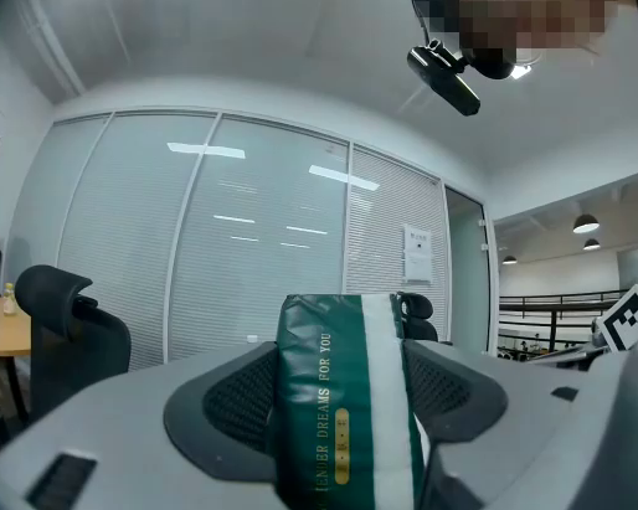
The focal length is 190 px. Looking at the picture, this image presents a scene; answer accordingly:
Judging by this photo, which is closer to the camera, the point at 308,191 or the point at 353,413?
the point at 353,413

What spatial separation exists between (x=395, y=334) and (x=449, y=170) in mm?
2508

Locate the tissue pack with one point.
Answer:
(344, 422)

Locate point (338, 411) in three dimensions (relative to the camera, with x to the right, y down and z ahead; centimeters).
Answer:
(0.7, 7.3, 7.2)

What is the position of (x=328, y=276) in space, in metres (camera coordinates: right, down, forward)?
(0.060, 0.139, 1.224)

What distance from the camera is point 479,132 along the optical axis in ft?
6.55

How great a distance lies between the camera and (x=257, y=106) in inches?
51.83

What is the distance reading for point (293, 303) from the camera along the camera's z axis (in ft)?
0.33

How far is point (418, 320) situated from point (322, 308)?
101.9 cm

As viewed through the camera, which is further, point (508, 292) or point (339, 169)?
point (508, 292)

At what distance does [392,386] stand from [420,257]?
1.61 m

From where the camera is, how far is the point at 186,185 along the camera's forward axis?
1.08m

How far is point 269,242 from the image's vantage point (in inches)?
45.88

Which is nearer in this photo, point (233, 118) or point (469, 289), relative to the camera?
point (233, 118)

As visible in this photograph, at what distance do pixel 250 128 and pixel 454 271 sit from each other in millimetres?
2674

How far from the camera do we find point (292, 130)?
1.34m

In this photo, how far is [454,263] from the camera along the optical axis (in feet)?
6.68

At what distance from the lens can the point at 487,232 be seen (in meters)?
1.85
